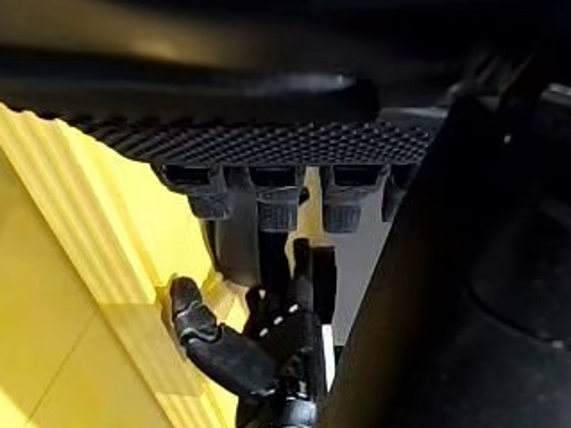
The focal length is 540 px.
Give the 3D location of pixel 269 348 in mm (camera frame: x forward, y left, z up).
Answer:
(386, 11, -99)

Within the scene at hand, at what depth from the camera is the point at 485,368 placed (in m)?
0.057

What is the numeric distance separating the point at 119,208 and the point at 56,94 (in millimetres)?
276

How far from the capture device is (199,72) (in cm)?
6.1

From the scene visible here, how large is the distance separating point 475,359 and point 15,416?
0.845 metres

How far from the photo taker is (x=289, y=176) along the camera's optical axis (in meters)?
0.120

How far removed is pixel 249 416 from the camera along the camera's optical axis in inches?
14.67

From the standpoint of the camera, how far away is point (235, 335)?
0.376 metres

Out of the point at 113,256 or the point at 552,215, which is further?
the point at 113,256

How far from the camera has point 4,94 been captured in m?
0.069

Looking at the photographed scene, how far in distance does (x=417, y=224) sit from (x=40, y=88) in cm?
4.7

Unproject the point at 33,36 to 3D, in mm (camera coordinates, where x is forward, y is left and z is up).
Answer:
(60, 26, 18)

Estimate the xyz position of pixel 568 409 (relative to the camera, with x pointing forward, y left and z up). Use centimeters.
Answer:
(5.6, -3.2, -2.2)

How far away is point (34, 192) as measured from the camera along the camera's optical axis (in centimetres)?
34.1

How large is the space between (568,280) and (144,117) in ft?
0.184

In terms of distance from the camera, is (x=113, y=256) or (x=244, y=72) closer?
(x=244, y=72)

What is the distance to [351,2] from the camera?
5.1 centimetres

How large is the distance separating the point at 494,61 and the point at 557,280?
2.3 centimetres

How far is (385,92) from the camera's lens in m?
0.061

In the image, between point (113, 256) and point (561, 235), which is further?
point (113, 256)
